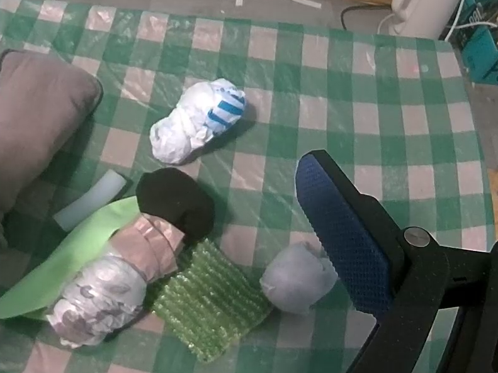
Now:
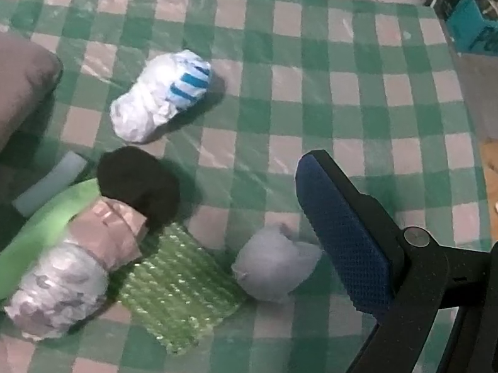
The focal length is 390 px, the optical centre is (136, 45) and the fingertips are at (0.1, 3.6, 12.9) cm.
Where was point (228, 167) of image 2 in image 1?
[257, 190]
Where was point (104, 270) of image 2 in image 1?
[144, 282]
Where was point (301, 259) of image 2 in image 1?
[323, 274]
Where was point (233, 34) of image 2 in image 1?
[265, 65]
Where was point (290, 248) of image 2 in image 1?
[313, 264]
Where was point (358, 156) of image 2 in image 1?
[376, 182]
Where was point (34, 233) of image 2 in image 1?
[76, 247]
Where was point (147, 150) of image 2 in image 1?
[185, 171]
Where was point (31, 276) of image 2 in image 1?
[75, 286]
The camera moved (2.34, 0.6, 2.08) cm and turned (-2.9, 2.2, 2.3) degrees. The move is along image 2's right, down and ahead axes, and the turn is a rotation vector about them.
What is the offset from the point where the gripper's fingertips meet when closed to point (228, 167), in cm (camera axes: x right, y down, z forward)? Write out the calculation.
In image 1: (257, 190)
Lens distortion: too large to triangulate
Depth by eye ≈ 30.8 cm
Right of the camera ≈ 7.7 cm
Down from the camera ≈ 10.3 cm
From the fingertips = (right, down, depth) − fingertips = (7.7, 10.3, 30.8) − (0.1, 3.6, 12.9) = (7.6, 6.7, 17.9) cm
Between the fingers? no
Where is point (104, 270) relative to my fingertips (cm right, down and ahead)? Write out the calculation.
In image 1: (144, 282)
Lens distortion: too large to triangulate
Depth by eye ≈ 22.1 cm
Right of the camera ≈ -2.1 cm
Down from the camera ≈ 14.6 cm
From the fingertips = (right, down, depth) − fingertips = (-2.1, 14.6, 22.1) − (0.1, 3.6, 12.9) = (-2.2, 11.0, 9.2) cm
Between the fingers? no
